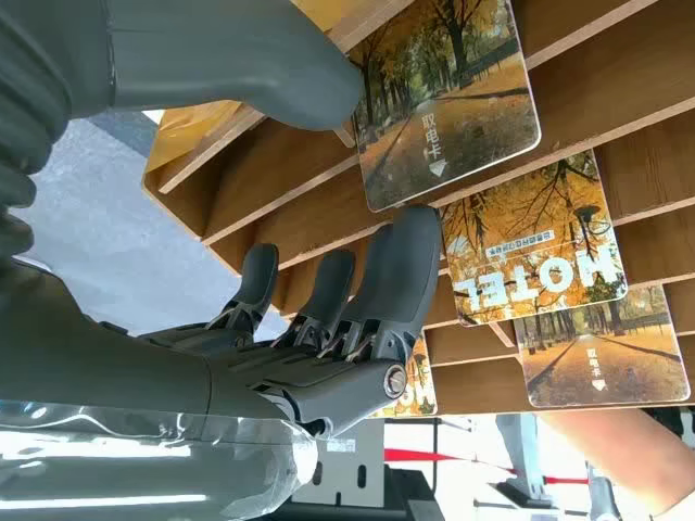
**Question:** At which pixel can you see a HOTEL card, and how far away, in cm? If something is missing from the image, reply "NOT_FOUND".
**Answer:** [536, 244], 14.5 centimeters

